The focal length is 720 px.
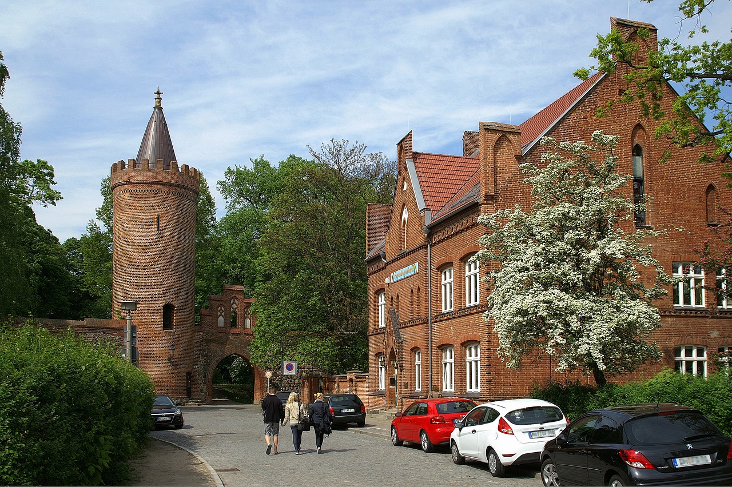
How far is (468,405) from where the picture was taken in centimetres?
1847

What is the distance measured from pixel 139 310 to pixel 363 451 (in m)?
29.4

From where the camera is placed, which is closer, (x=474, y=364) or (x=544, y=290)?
(x=544, y=290)

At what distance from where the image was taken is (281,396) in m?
36.6

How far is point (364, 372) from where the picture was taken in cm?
4162

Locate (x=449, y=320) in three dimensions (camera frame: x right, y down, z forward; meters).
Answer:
(3.02, 2.82, 26.11)

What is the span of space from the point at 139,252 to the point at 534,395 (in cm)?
3236

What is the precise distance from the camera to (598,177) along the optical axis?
18.1 m

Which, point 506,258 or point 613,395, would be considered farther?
point 506,258

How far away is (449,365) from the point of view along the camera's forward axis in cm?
2644

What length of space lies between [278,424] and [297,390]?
32557 millimetres

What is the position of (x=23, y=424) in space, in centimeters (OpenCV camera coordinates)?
(-402, 213, 842)

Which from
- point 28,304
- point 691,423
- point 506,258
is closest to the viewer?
point 691,423

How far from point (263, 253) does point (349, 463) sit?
32.7m

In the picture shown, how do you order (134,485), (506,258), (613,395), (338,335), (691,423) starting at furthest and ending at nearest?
(338,335) > (506,258) > (613,395) > (134,485) > (691,423)

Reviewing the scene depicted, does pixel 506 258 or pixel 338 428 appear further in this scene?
pixel 338 428

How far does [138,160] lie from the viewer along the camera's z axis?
46.2 m

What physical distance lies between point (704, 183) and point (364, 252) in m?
21.7

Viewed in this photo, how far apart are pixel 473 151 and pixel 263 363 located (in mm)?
18033

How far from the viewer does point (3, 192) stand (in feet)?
98.8

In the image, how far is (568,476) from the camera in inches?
429

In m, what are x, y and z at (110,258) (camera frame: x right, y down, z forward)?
(-19.42, 1.11, 54.50)

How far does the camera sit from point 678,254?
80.4ft
